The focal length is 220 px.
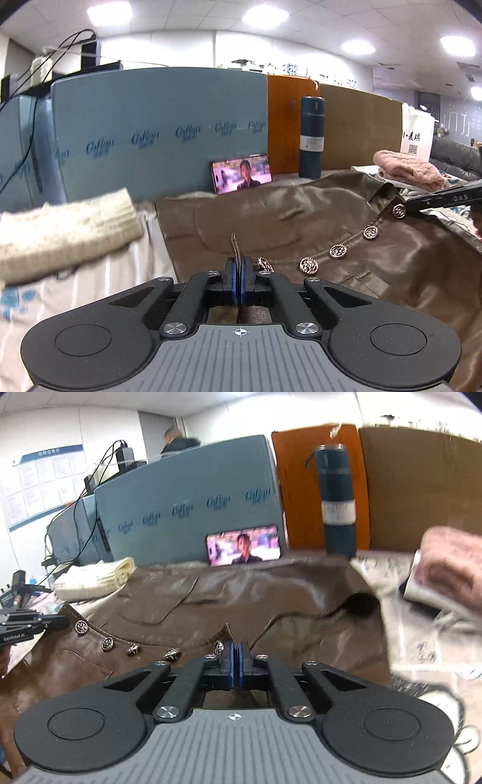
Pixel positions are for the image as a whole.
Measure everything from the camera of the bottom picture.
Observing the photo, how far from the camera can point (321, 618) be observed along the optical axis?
241mm

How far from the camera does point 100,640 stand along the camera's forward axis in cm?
25.6

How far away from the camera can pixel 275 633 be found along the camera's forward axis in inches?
9.31

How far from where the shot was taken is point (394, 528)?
0.383m

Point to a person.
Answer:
[177, 441]

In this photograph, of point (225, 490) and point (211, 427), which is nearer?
point (225, 490)

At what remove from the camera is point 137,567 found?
587 mm

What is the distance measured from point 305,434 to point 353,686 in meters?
0.479

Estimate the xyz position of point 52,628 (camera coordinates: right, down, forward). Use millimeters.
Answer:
(-280, 56, 261)

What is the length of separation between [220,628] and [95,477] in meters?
0.676

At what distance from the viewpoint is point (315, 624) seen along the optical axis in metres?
0.235

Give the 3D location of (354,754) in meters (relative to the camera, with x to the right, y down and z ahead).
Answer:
(0.027, 0.037, 0.036)

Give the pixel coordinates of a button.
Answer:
(219, 647)

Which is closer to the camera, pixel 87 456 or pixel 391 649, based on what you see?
pixel 391 649

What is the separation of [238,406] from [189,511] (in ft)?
13.632

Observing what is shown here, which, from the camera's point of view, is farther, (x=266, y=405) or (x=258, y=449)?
(x=266, y=405)

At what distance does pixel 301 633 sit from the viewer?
0.228m

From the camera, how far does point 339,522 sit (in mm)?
376

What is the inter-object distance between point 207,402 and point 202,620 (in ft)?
14.253
